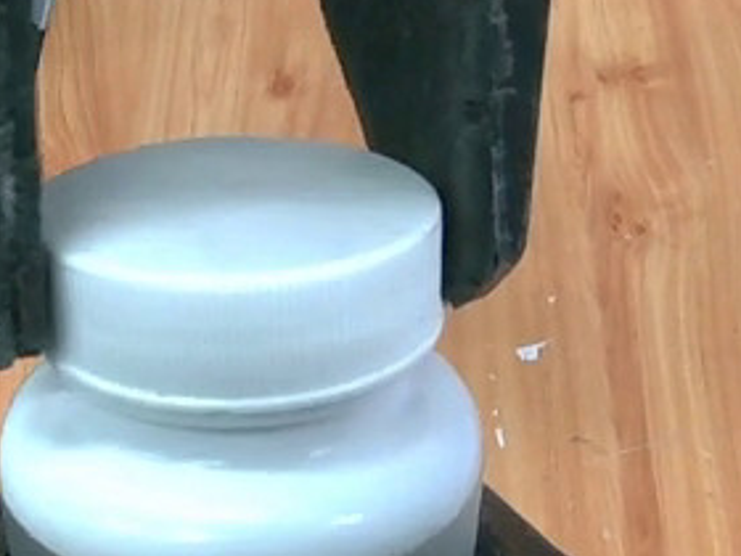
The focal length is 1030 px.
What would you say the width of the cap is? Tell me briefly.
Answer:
3.3 cm, roughly.
